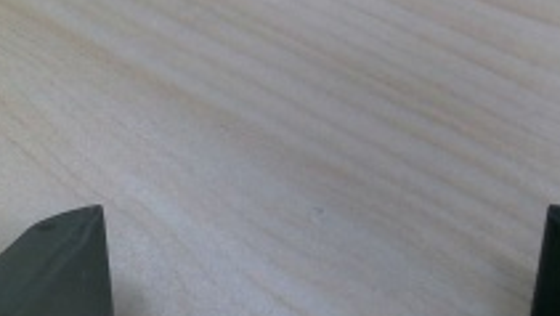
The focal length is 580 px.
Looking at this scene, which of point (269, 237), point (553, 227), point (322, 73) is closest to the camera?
point (553, 227)

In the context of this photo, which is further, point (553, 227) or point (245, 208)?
point (245, 208)

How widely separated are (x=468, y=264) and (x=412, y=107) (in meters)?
0.038

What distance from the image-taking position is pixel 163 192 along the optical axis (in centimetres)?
11.6

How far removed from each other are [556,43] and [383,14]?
4.1cm

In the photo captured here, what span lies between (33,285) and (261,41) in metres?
0.091

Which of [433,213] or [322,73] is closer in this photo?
[433,213]

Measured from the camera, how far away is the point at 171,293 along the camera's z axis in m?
0.104

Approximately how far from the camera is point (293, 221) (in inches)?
4.43

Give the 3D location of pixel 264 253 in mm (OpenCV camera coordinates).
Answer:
(-3, 18, 109)

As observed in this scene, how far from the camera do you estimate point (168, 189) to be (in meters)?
0.116

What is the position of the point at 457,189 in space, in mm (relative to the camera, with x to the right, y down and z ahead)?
(36, 7, 117)

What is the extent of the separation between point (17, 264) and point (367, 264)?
0.208 feet

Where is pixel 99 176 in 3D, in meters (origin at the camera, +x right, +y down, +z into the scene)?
(-0.037, 0.004, 0.118)

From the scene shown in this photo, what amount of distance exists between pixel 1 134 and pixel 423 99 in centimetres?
9.2

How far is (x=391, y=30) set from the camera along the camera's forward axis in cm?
14.1

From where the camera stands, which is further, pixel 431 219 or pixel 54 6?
pixel 54 6

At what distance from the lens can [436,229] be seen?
0.367ft

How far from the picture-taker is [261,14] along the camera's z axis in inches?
5.68

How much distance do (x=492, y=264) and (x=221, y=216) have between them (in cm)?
5.2

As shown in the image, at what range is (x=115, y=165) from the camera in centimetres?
11.9

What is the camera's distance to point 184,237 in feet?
0.362

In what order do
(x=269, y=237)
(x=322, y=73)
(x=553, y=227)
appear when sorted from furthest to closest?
(x=322, y=73)
(x=269, y=237)
(x=553, y=227)
